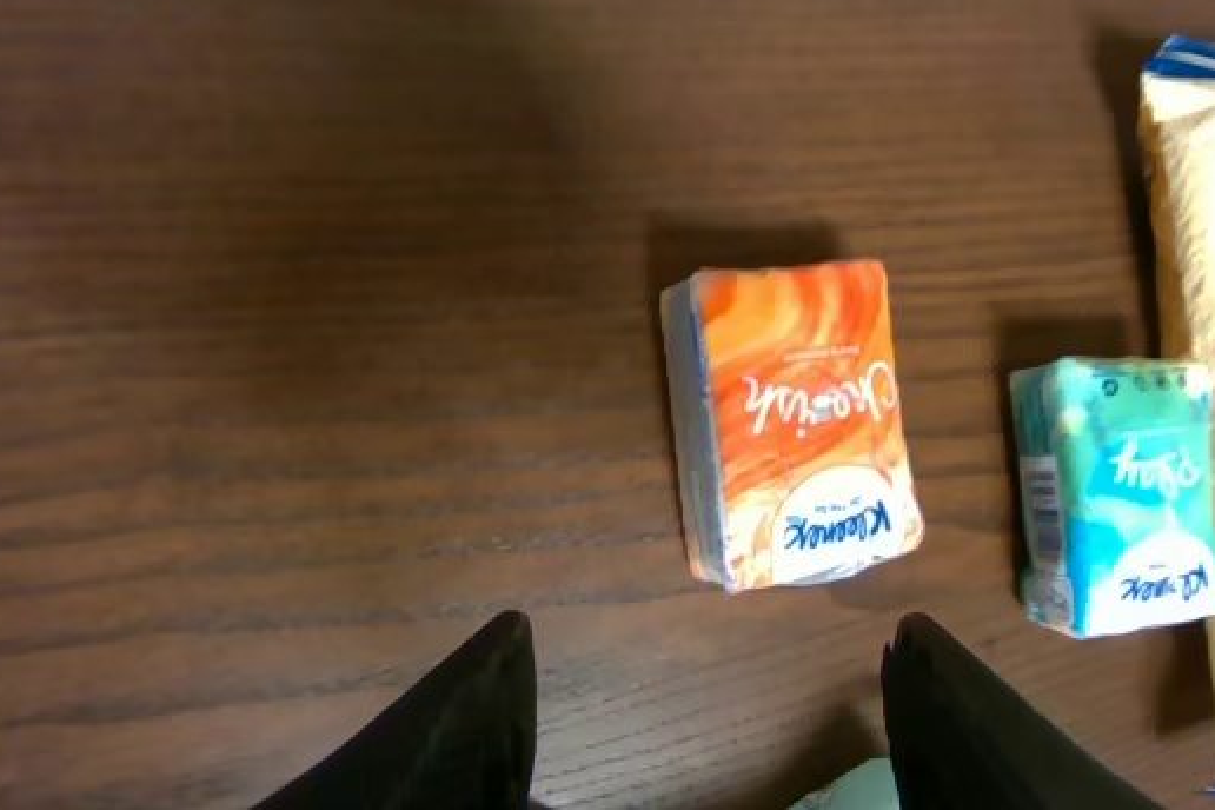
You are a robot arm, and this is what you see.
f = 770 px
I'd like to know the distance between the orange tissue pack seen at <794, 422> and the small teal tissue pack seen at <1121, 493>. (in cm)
Around 9.4 centimetres.

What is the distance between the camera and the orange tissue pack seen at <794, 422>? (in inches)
Depth: 6.7 inches.

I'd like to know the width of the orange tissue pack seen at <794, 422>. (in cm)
I'd say 5.4 centimetres.

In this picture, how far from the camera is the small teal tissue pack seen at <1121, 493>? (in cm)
Depth: 19.6 centimetres.

